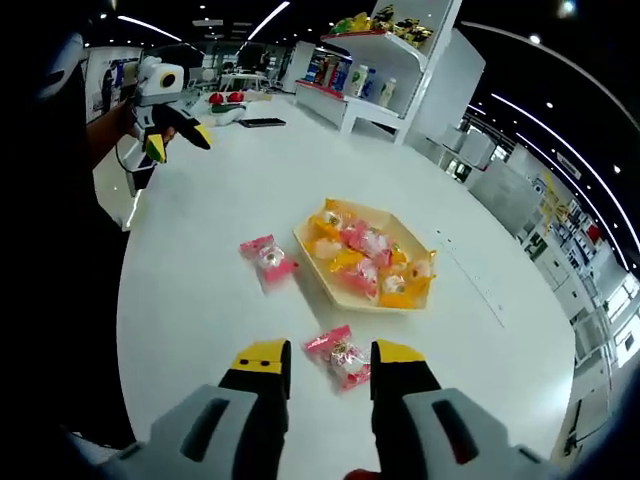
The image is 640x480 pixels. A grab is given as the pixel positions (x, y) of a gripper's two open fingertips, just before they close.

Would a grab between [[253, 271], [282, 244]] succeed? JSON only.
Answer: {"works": false, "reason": "blocked"}

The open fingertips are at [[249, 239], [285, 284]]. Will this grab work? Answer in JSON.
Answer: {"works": true}

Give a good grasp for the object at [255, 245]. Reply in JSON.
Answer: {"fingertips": [[258, 237], [283, 285]]}

